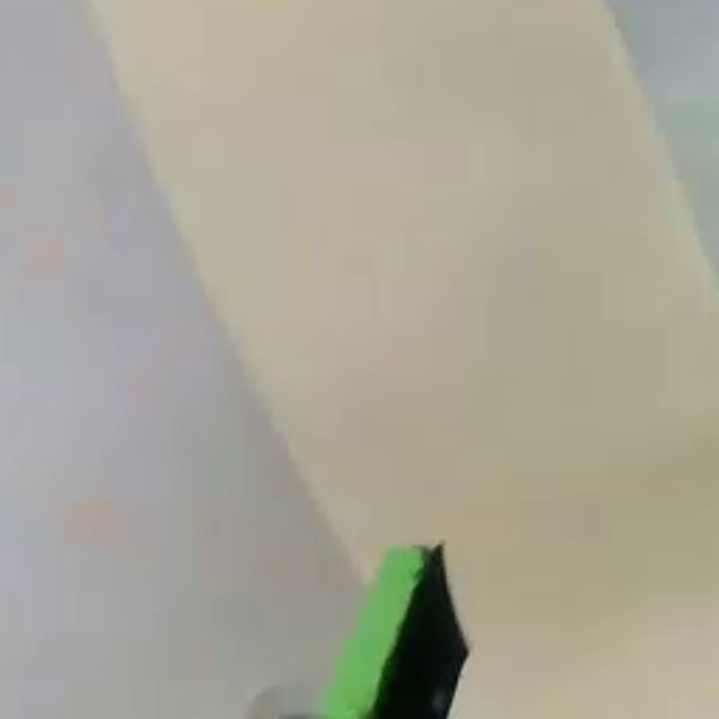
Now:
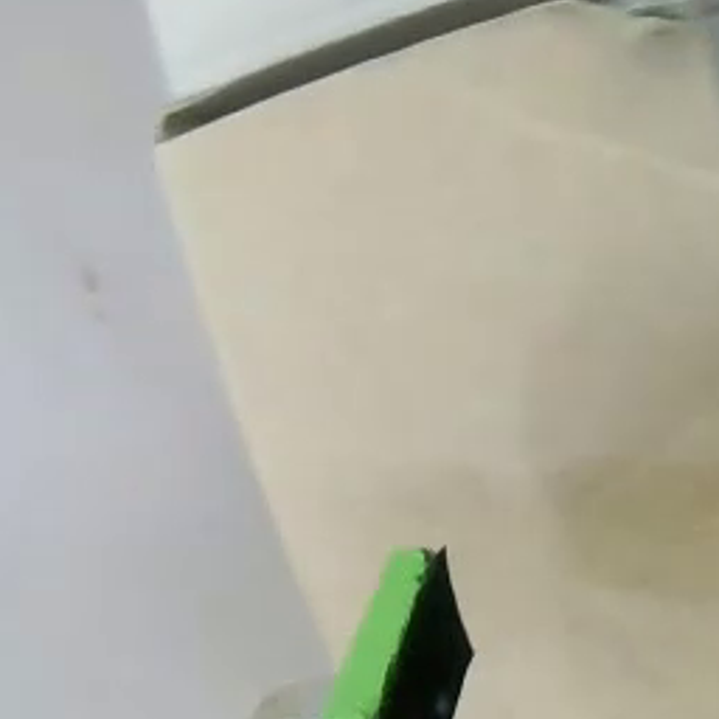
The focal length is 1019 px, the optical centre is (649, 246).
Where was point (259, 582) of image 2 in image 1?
[157, 448]
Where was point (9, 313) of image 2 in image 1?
out of view
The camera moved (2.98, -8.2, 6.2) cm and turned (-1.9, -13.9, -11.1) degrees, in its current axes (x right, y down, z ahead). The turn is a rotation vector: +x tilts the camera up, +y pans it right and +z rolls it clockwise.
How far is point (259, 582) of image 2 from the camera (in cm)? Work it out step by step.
Match in image 1: (157, 448)
Lens distortion: too large to triangulate
Depth by eye: about 32.4 cm
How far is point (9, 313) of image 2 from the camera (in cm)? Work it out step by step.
Match in image 1: out of view, so can't triangulate
Depth by eye: about 31.7 cm
